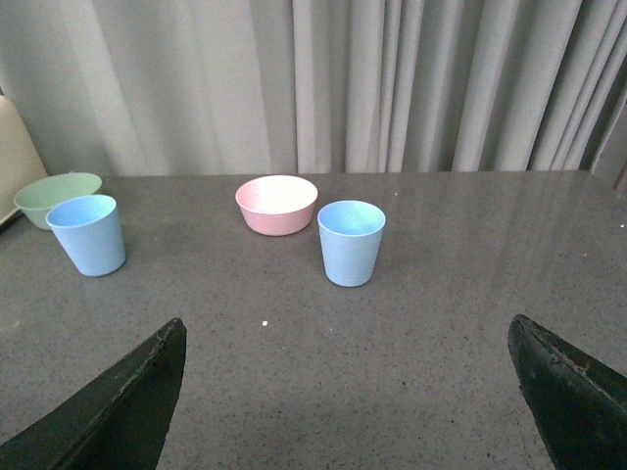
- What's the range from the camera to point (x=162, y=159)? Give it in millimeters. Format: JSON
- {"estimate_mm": 737}
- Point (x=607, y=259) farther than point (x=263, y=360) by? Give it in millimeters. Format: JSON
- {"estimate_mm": 132}
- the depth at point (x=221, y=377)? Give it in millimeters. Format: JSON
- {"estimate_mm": 364}
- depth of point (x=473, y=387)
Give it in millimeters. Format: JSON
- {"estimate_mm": 353}
